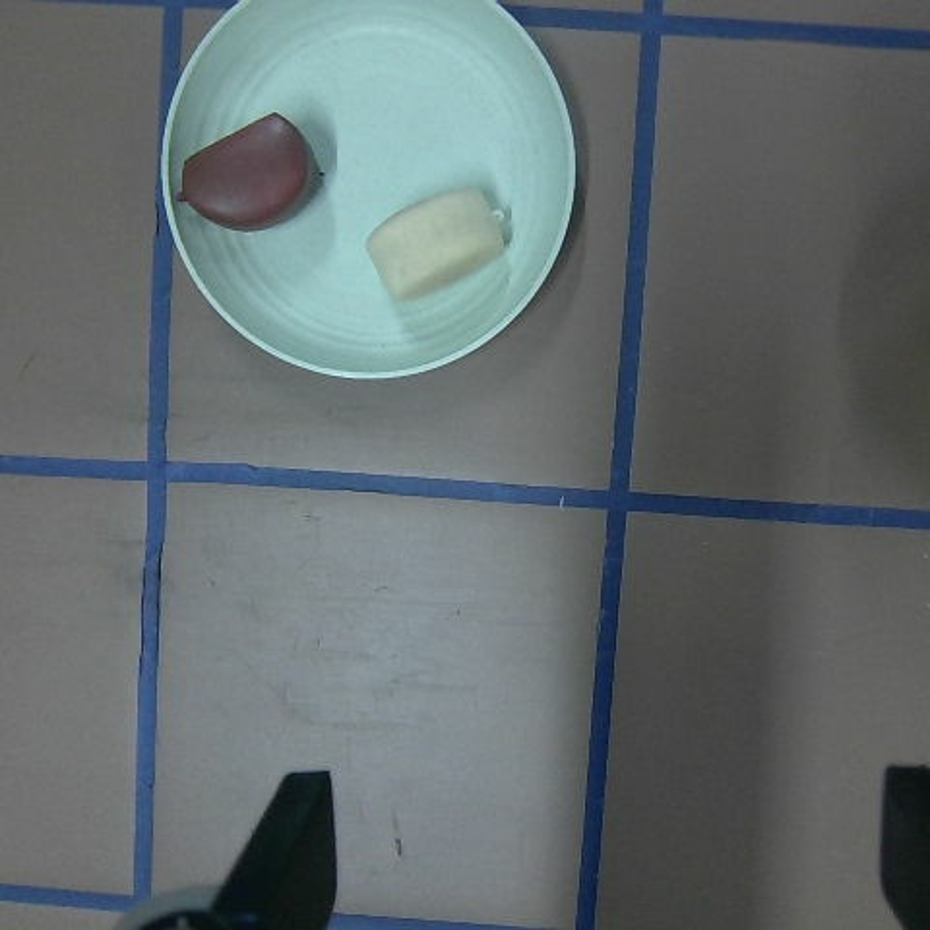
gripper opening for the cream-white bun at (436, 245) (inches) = 1.5
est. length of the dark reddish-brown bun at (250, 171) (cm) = 6.1
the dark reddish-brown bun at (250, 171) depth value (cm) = 41.7
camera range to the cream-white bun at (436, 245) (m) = 0.421
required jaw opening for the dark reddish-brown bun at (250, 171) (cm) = 4.4
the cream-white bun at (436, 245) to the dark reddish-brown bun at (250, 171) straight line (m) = 0.092
